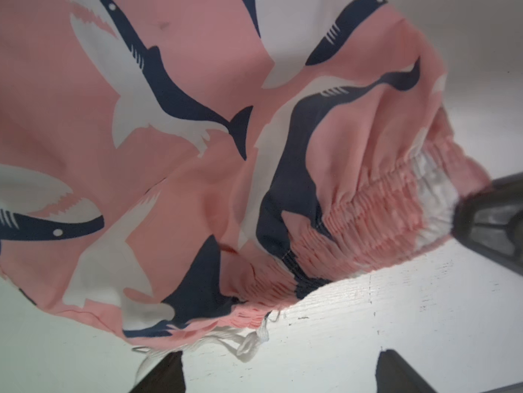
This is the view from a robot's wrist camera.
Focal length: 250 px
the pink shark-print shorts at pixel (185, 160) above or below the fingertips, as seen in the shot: above
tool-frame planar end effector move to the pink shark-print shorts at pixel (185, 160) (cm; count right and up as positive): [-7.7, +3.9]
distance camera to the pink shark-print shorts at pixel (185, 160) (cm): 19.3
